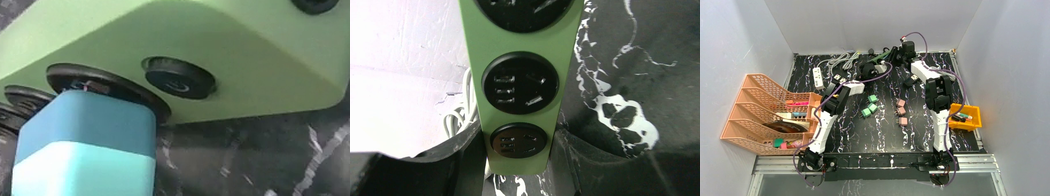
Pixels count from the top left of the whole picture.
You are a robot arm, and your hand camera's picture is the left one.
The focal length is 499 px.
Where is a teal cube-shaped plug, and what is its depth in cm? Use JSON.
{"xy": [80, 193], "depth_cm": 12.2}
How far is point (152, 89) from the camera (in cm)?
13.4
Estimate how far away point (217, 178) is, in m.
0.234
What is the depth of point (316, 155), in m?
0.206
